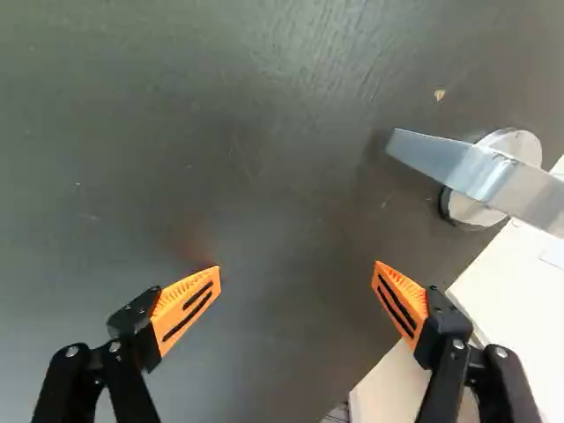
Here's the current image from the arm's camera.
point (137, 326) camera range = 104 mm
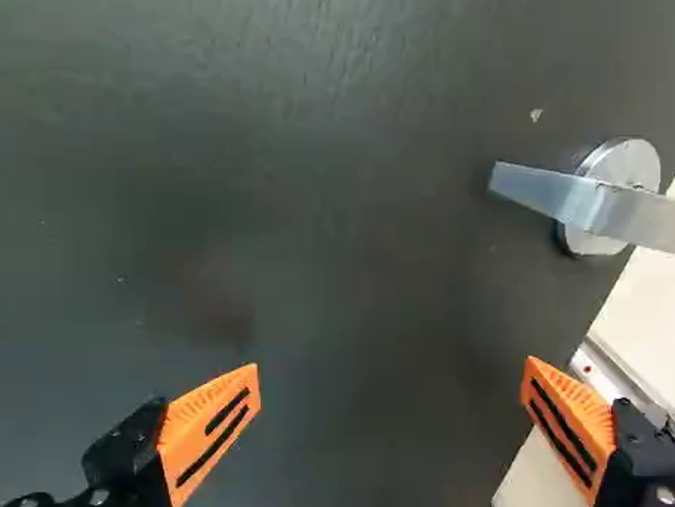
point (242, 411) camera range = 167 mm
